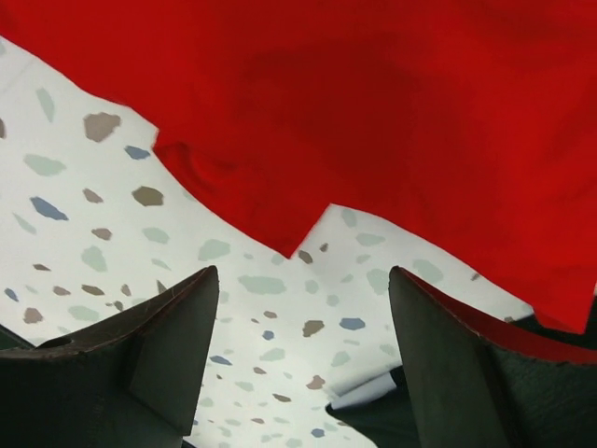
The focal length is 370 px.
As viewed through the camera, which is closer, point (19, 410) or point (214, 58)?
point (19, 410)

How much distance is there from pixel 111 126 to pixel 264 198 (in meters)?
0.08

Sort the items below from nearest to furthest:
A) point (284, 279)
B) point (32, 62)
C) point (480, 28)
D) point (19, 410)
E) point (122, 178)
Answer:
point (19, 410) → point (480, 28) → point (32, 62) → point (122, 178) → point (284, 279)

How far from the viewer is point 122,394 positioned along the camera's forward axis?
71 millimetres

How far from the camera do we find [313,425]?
0.31 m

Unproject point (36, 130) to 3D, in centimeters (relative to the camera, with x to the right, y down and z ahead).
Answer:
(-12.7, -4.7, 17.1)

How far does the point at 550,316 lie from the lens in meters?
0.18

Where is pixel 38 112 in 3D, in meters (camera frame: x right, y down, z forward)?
(-0.122, -0.054, 0.166)

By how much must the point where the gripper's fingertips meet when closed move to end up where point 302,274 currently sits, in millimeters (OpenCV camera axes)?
(-1, 8, 62)

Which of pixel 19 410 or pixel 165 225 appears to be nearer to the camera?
pixel 19 410

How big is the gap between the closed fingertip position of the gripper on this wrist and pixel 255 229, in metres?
0.05

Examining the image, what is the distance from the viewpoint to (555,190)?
6.57 inches

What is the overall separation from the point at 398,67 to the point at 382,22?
0.68 inches

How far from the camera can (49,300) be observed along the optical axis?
243mm

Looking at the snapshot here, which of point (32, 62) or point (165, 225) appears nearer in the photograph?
point (32, 62)

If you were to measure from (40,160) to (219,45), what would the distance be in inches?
4.42

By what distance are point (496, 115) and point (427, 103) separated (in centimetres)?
2.9

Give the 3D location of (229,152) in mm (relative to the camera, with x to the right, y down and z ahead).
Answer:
(-35, -35, 169)

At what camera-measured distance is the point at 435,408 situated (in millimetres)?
96

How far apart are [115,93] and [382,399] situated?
23.9cm

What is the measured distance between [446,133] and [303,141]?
0.202 ft

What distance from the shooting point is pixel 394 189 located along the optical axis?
174 millimetres

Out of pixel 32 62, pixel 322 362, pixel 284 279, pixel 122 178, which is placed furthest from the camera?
pixel 322 362

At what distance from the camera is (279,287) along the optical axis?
21.8 cm

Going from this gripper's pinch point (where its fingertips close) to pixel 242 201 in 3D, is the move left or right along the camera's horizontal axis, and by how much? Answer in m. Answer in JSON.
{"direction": "left", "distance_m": 0.030}

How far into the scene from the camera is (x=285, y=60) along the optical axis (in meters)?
0.14

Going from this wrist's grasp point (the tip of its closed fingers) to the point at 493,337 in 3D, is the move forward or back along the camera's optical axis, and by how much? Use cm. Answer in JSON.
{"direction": "back", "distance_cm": 7.3}
